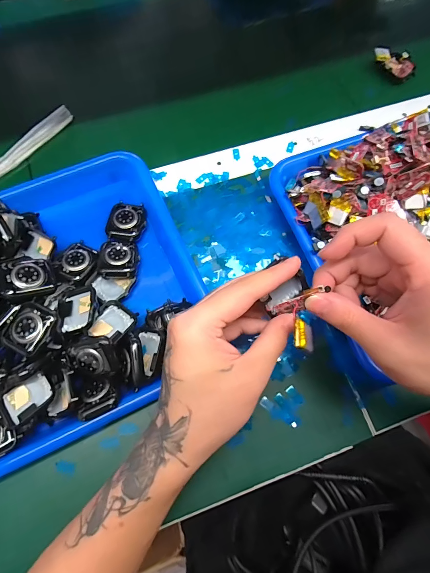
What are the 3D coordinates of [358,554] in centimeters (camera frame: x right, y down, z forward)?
(13.2, 24.6, 28.3)

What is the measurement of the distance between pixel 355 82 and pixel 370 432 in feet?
1.397

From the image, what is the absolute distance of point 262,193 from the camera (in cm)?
35.4

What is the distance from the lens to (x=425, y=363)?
0.591ft

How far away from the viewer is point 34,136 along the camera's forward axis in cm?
36.6

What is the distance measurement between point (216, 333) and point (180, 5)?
0.673 meters

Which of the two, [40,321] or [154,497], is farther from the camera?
[40,321]

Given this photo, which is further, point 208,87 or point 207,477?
point 208,87

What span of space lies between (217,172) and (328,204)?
13.7cm

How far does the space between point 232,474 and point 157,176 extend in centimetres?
31.6

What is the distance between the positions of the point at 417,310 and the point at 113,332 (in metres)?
0.235

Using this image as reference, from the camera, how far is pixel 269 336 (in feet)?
0.684

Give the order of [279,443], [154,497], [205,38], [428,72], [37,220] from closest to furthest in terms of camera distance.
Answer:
[154,497] < [279,443] < [37,220] < [205,38] < [428,72]

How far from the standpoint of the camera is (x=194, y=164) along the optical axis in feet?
1.190

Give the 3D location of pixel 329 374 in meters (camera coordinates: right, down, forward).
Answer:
(0.111, 0.085, 0.298)

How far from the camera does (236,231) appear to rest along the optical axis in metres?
0.339

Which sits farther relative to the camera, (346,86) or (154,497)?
(346,86)

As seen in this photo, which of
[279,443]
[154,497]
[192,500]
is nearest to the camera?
[154,497]

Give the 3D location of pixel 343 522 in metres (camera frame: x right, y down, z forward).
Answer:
(0.124, 0.227, 0.295)

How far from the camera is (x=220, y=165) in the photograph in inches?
14.29

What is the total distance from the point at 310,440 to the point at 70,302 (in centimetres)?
25.4

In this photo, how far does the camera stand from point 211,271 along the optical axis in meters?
0.324

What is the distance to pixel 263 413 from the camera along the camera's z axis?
0.929 feet
